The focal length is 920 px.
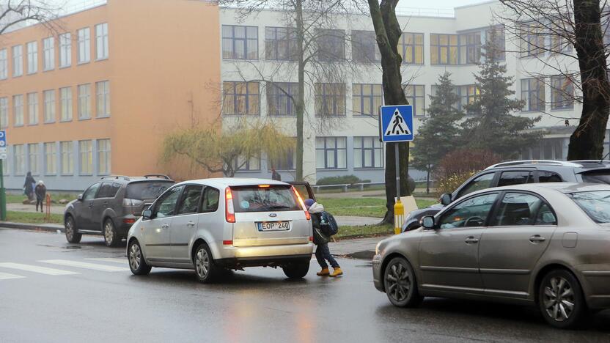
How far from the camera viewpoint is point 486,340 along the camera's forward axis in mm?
8812

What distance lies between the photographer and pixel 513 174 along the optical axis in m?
13.8

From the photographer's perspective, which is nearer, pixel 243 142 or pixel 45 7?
pixel 45 7

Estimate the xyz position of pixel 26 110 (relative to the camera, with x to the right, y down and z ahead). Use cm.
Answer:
(-2110, -463, 6950)

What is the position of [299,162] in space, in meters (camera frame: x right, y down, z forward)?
(-0.28, -0.46, 46.31)

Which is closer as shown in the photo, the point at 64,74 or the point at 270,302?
the point at 270,302

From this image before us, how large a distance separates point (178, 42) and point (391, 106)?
45736 millimetres

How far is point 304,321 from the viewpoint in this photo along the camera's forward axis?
10266 mm

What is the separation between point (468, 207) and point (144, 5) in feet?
171

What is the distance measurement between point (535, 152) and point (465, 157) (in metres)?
28.6

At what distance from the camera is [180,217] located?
48.7 ft

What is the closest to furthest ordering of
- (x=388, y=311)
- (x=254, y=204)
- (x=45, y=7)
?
(x=388, y=311), (x=254, y=204), (x=45, y=7)

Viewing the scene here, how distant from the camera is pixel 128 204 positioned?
23.0m

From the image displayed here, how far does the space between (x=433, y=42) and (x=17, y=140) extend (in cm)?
3326

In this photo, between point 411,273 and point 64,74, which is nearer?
point 411,273

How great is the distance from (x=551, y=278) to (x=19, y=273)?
10.4 m

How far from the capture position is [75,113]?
63531 mm

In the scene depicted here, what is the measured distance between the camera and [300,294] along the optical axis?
12.8 m

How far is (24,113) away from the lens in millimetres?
69688

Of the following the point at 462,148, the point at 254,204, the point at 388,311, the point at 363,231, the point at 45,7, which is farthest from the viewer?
the point at 462,148

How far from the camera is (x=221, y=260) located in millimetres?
13812

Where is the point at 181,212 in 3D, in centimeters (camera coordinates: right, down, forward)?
(-202, 66, 1500)

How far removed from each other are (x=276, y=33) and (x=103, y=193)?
4219 cm
